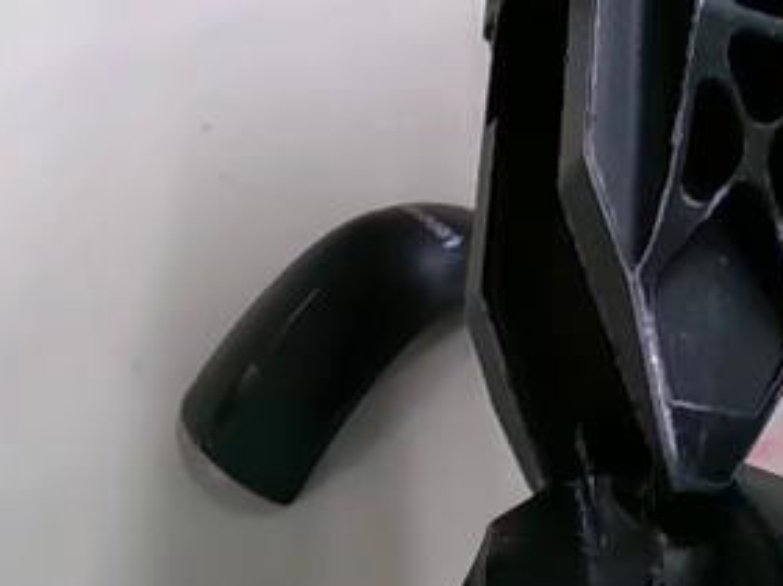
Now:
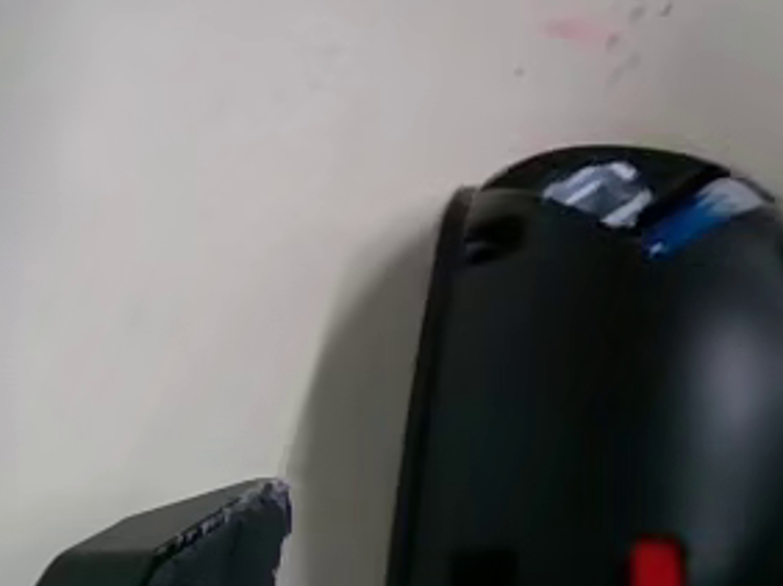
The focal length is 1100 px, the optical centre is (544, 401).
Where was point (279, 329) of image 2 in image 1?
out of view
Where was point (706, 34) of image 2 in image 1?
out of view
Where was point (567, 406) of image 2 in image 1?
out of view
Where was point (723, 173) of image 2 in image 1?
out of view
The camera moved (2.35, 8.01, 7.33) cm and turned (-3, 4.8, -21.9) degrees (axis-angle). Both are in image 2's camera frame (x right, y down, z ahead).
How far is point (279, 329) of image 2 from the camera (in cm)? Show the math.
In image 1: out of view, so can't triangulate
Depth ≈ 15.7 cm
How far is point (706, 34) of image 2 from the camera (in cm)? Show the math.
In image 1: out of view, so can't triangulate
Depth ≈ 20.4 cm
